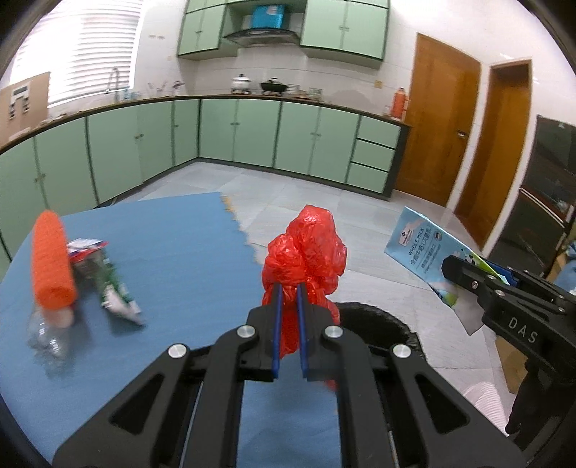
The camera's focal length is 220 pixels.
<question>The spot at (374, 57) is it farther from camera than the spot at (459, 140)? Yes or no?</question>
<answer>no</answer>
<question>I want to know how far the spot at (113, 133) is from the camera. (Unit: m)</question>
<answer>The spot at (113, 133) has a depth from the camera of 1.09 m.</answer>
<question>Depth reading at the spot at (254, 183)? (Unit: m)</question>
<answer>The scene depth at the spot at (254, 183) is 1.91 m.</answer>
<question>Distance of the spot at (374, 57) relative to the spot at (167, 93)? (Unit: m)</question>
<answer>The direct distance between the spot at (167, 93) and the spot at (374, 57) works out to 2.23 m.</answer>
<question>What's the depth of the spot at (239, 62) in this frame? (Unit: m)</question>
<answer>The distance from the camera to the spot at (239, 62) is 2.04 m.</answer>
<question>Give me the depth of the spot at (167, 93). (Unit: m)</question>
<answer>Relative to the camera, the spot at (167, 93) sits at a depth of 1.89 m.</answer>
<question>What is the distance between the camera and the spot at (238, 82)? (Unit: m)</question>
<answer>Relative to the camera, the spot at (238, 82) sits at a depth of 1.90 m.</answer>
<question>what is distance between the spot at (113, 133) and the spot at (238, 82)
(Unit: m)</question>
<answer>Taking depth into account, the spot at (113, 133) and the spot at (238, 82) are 1.41 m apart.</answer>
